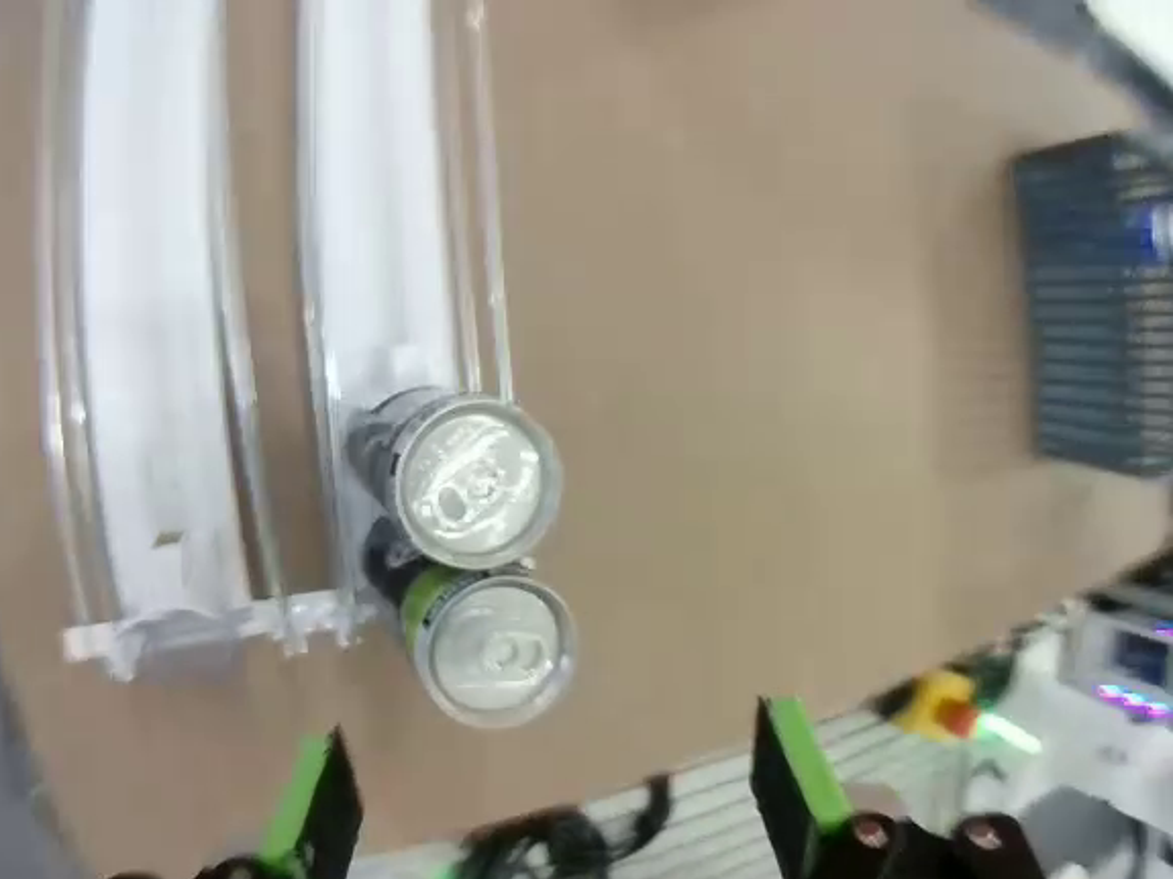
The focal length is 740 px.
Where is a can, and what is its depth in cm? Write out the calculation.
Pixel: (460, 468)
Edges: (397, 521), (526, 416)
Span in pixels = √((526 − 397)² + (521 − 416)²) = 166 px
Actual span ≈ 5.3 cm
Depth = focal length × actual span ÷ span in pixels = 740 × 5.3 ÷ 166 = 23.6 cm
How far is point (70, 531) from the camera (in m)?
0.321
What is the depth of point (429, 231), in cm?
35.4
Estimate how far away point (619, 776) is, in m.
0.456
